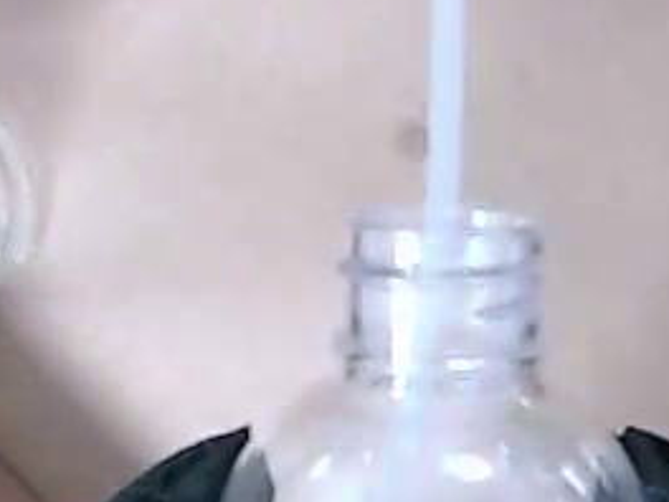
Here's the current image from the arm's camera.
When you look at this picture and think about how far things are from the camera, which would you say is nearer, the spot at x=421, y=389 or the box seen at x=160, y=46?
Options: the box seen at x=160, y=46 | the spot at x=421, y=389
the spot at x=421, y=389
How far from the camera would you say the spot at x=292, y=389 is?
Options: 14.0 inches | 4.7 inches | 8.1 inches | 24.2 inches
8.1 inches
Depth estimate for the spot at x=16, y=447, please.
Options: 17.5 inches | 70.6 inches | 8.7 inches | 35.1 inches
8.7 inches
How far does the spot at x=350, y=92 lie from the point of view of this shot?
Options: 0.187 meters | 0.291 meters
0.187 meters
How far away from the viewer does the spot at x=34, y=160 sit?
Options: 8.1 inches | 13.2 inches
8.1 inches
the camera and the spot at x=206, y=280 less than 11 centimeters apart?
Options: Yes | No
No
